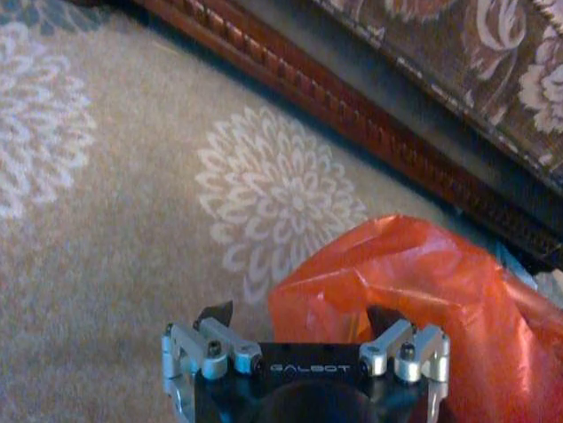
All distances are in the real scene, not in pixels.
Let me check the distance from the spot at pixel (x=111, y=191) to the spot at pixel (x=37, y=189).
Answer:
87 mm
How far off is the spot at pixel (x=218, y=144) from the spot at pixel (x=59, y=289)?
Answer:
333 mm
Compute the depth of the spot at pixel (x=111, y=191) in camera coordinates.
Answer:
446 mm
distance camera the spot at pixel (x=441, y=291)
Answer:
190 mm
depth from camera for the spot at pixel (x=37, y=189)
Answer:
395 mm
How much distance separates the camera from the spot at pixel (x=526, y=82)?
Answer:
555 mm
